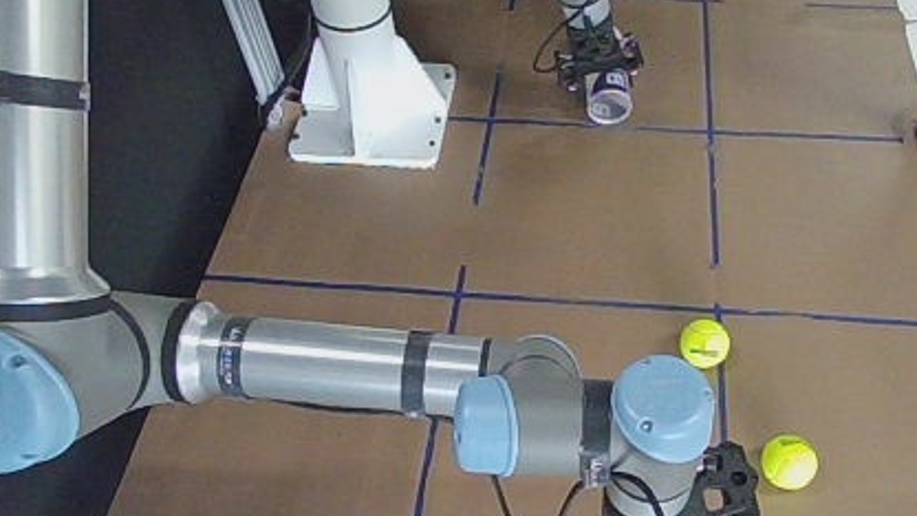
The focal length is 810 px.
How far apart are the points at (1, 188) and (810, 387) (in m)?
0.969
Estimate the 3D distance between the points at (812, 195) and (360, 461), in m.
0.852
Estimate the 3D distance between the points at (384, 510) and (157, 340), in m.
0.433
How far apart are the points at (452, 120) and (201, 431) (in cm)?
69.2
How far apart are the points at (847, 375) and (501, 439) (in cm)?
72.8
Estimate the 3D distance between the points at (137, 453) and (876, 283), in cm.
110.2
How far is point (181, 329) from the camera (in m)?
0.713
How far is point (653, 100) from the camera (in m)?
1.513
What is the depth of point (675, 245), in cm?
131.0
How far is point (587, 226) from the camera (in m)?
1.340
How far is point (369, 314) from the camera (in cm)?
123.1
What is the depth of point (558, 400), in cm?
60.7
